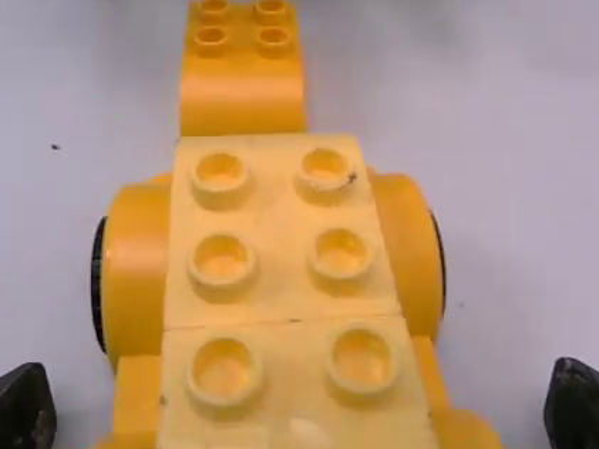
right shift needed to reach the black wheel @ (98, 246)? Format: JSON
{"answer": false}
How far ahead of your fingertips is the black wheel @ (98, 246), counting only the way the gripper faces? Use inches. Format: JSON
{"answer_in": 0.5}
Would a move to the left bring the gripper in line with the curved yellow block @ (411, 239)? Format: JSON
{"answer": false}
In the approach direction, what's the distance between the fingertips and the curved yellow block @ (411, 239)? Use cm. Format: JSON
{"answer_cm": 1.0}
